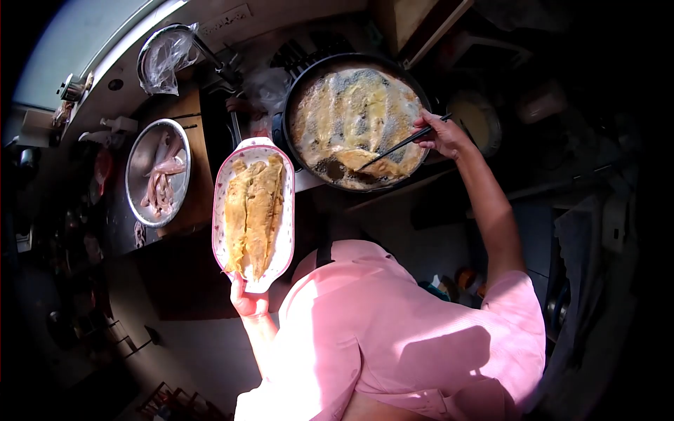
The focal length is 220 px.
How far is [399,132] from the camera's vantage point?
51.2 centimetres

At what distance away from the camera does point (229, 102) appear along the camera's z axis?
644 mm

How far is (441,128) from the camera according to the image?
1.176ft

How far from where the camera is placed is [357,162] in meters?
0.48

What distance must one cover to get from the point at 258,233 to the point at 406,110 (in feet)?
1.57

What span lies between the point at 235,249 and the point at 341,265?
0.21 meters

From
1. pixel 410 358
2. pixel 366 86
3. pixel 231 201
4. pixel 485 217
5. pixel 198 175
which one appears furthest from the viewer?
pixel 198 175

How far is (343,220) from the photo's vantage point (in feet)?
3.75

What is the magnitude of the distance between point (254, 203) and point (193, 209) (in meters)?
0.43

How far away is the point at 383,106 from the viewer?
508mm

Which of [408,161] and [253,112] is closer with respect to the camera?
[408,161]

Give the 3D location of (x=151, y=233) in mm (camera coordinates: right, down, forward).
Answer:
(-698, 98, 668)

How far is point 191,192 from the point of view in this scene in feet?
2.16

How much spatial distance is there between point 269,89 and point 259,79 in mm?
57

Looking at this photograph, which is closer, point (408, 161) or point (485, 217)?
point (485, 217)

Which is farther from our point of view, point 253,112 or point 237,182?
point 253,112

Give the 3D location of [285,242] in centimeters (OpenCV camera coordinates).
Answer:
(-7.1, 6.2, 40.2)

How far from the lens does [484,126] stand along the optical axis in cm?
54.1

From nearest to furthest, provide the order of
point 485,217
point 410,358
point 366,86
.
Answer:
point 410,358, point 485,217, point 366,86

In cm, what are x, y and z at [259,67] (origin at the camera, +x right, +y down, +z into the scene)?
(-21.8, -48.6, 60.1)

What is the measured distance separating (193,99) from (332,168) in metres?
0.59

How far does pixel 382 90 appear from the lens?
50.7 cm

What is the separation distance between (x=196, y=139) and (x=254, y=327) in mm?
627
